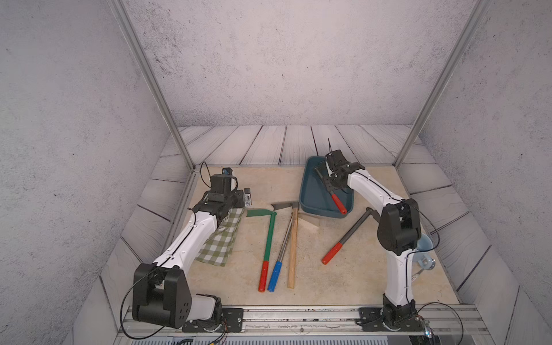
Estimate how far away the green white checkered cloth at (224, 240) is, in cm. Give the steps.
Edges: (207, 264), (242, 217)
Actual size: about 23.6 cm
Size in the image = sqrt((242 - 207)^2 + (264 - 217)^2) = 59 px
Focal length: about 220 px
Distance = focal length * actual size / size in the image = 220 * 23.6 / 59 = 88.0 cm
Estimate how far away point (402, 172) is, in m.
1.239
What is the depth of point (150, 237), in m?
0.892
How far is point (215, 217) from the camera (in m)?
0.586
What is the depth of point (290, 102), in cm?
99.1
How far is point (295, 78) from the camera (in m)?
0.905
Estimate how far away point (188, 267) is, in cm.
47.2
